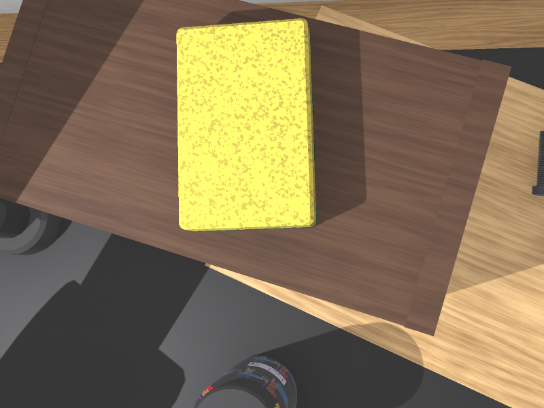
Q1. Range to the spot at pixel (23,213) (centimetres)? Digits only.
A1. 57.1

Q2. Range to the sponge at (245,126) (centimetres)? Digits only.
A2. 33.7

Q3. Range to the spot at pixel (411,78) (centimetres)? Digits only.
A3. 35.5

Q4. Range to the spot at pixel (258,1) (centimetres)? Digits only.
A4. 128.5

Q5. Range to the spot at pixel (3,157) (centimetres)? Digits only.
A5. 38.2

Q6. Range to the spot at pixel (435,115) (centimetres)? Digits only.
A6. 35.1

